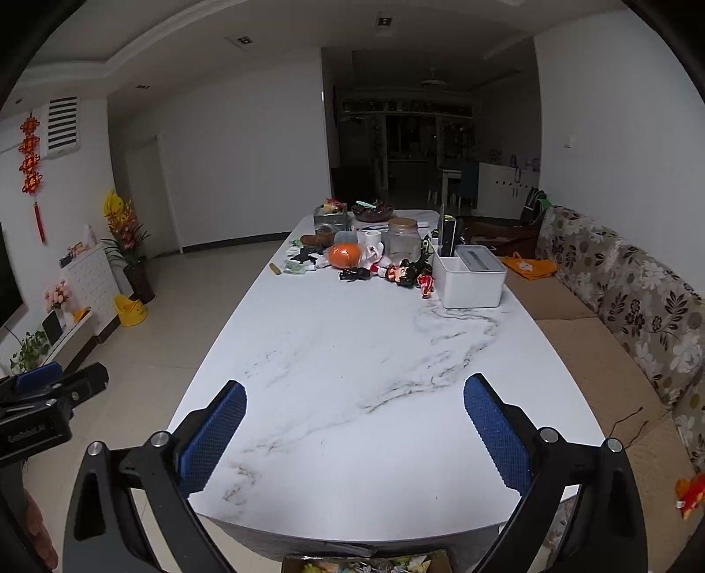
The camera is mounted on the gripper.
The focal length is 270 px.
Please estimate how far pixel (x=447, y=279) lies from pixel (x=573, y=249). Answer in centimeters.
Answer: Estimated: 139.6 centimeters.
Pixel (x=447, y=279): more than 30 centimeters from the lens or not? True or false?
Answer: True.
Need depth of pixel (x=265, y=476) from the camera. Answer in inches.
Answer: Pixel (x=265, y=476) sits about 12.7 inches away.
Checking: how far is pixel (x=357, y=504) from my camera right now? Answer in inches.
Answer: The camera is 11.3 inches from pixel (x=357, y=504).
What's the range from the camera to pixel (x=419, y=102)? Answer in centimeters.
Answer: About 494.1 centimeters.
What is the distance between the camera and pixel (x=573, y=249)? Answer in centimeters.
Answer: Maybe 129.1 centimeters.
